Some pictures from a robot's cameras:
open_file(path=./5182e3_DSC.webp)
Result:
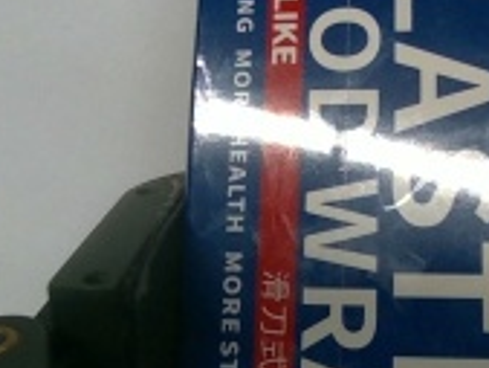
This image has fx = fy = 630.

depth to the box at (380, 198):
8.3 centimetres.
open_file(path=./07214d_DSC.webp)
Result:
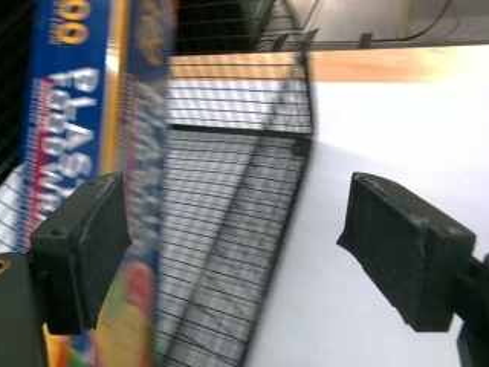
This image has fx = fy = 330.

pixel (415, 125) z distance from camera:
28.2 centimetres.
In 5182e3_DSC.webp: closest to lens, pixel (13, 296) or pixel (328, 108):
Pixel (328, 108).
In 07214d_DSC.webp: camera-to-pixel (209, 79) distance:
39.2 centimetres.
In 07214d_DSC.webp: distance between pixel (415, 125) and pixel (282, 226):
14.0 centimetres.
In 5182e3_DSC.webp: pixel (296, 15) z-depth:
9.0 centimetres.
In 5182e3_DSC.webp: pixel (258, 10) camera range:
9.2 centimetres.
